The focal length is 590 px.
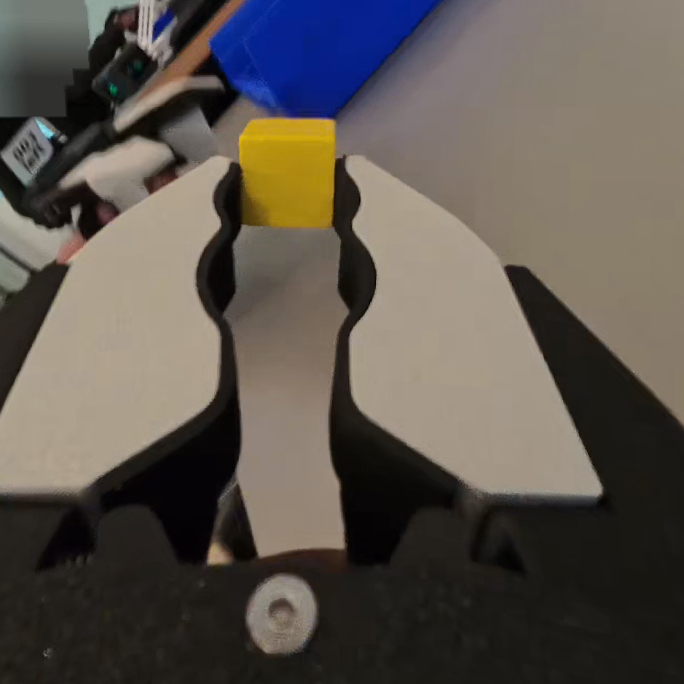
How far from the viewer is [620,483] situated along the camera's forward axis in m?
0.072

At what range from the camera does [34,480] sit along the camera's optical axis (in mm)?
66

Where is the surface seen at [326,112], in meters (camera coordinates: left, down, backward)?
(0.014, -0.201, -0.478)

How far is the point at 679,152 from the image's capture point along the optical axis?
22.4 centimetres

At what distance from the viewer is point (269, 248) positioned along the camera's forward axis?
1.395 ft

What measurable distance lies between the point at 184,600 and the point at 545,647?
0.098 ft

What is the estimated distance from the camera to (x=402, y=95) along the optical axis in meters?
0.419

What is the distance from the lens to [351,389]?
7.7 cm

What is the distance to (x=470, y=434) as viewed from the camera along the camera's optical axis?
74 millimetres

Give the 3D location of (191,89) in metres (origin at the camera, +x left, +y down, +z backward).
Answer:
(0.093, -0.155, -0.327)

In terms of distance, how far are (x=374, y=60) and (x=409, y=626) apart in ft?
1.618

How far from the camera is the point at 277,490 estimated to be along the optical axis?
278mm

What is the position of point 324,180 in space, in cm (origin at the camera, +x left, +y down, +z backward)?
(0.4, -3.5, -12.0)

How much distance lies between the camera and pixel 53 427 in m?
0.070
